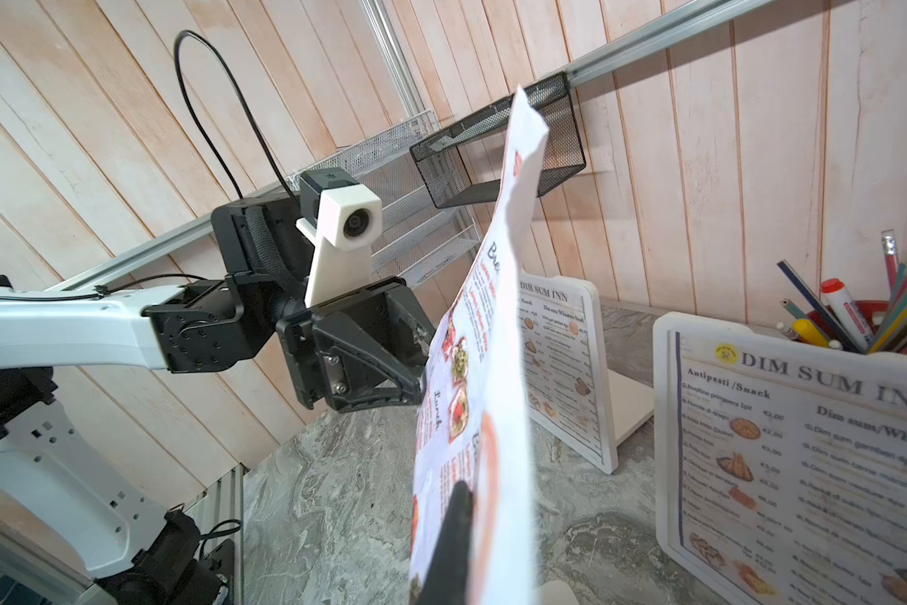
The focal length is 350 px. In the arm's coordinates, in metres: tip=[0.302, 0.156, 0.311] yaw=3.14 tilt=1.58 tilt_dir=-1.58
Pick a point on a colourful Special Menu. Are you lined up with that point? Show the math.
Colourful Special Menu: at (824, 481)
Where the gripper would land if it went straight down: below the image
Offset right in the image ≈ 0.152 m
Offset up in the image ≈ 0.079 m
Image right, in the arm's axes = (cos(yaw), sin(yaw)) = (cos(3.14), sin(3.14)) = (-1.000, 0.002)
Image up, in the arm's axes = (-sin(yaw), cos(yaw)) = (-0.002, -1.000)
Move = offset right × image right + offset up × image up = 0.152 × (-1.000, 0.002) + 0.079 × (-0.002, -1.000) = (-0.152, -0.079) m
Goal = tip + move = (0.302, 0.156) + (-0.152, -0.079) = (0.150, 0.077) m
Distance to move = √((-0.152)² + (-0.079)²) = 0.171 m
Lined up (within 0.02 m)? 0.171 ≥ 0.02, so no
